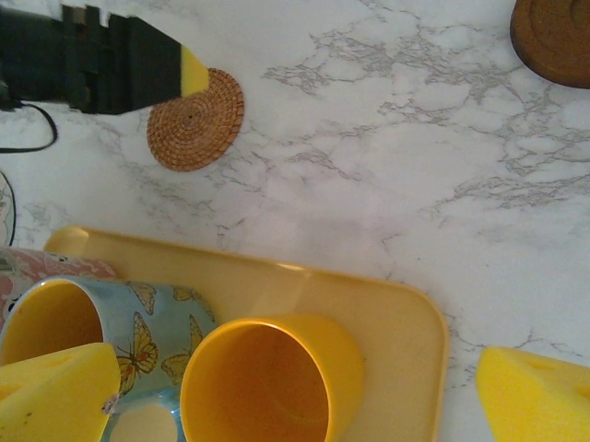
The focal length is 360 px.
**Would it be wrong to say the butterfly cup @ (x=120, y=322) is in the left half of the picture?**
no

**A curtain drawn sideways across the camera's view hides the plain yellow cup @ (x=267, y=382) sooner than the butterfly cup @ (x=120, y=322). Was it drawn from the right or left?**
right

